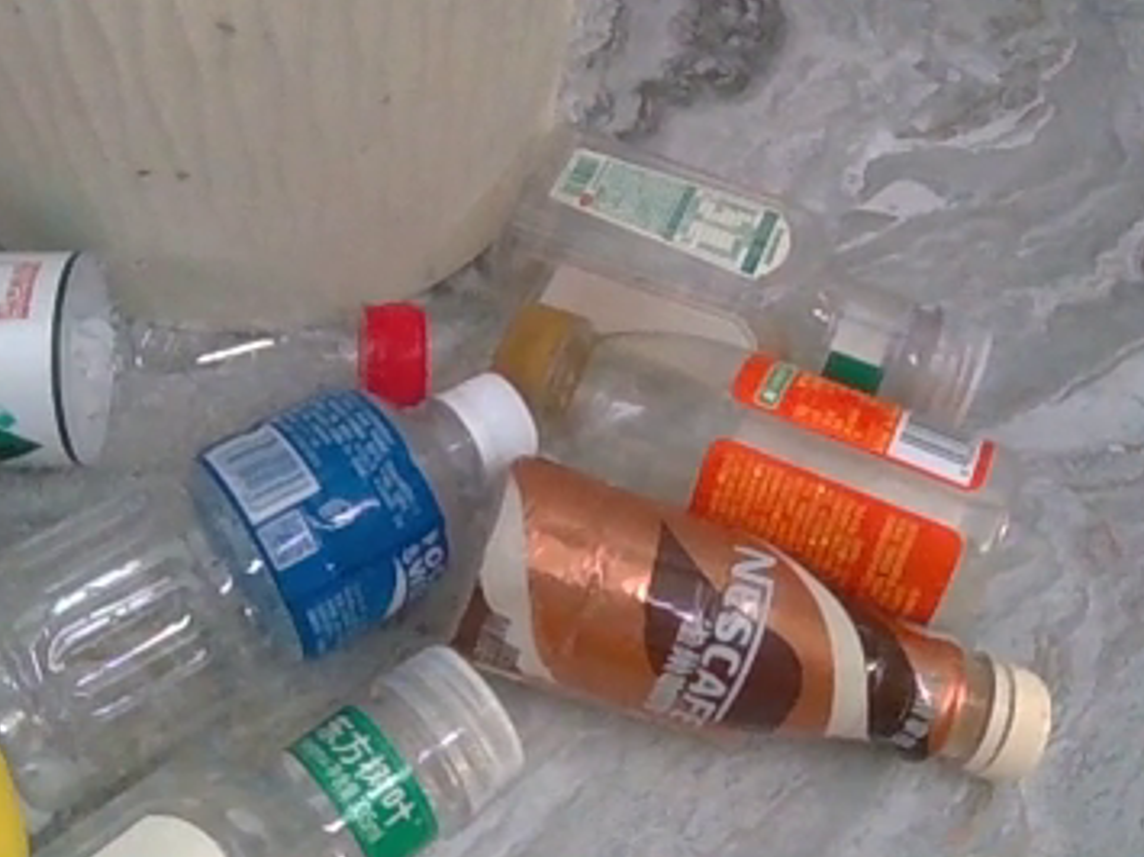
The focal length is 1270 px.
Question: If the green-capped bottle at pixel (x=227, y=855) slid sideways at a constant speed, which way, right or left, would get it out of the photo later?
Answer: right

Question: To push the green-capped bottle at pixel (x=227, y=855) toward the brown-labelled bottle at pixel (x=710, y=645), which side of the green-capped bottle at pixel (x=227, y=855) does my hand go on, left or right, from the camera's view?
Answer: left

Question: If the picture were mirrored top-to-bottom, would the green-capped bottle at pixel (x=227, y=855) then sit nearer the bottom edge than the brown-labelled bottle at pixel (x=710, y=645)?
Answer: no

